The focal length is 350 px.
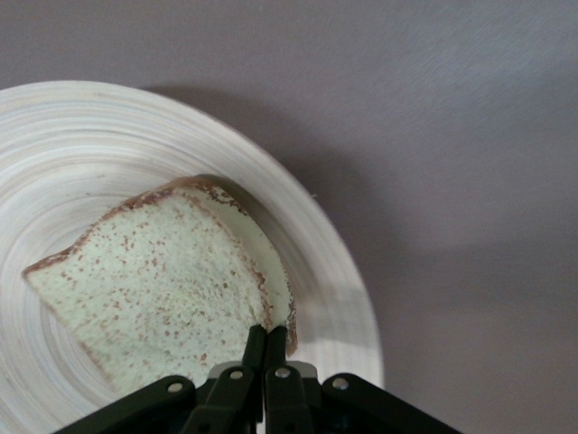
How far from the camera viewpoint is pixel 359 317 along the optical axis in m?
0.167

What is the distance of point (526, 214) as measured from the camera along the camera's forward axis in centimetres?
18.4

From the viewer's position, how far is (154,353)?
0.613 feet

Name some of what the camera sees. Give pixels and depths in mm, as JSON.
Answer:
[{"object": "slice", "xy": [163, 281], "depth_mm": 176}]

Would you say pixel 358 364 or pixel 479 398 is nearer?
pixel 358 364

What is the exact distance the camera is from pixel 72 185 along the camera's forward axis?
19.1 centimetres

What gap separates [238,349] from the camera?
17.1cm

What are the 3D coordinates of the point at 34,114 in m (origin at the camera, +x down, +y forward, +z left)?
(-0.050, 0.167, 0.124)

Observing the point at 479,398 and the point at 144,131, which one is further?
the point at 479,398

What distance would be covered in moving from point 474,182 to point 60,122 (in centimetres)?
21.2

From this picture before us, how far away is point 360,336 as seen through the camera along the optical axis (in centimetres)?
17.0

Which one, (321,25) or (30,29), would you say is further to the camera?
(30,29)

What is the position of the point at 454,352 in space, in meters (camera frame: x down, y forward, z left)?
(0.080, 0.208, -0.098)

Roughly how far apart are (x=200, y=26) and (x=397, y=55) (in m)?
0.105

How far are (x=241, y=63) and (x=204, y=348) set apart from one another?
5.94 inches

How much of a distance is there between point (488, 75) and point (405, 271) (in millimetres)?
110

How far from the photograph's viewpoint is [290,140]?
19.3cm

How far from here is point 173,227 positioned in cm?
16.6
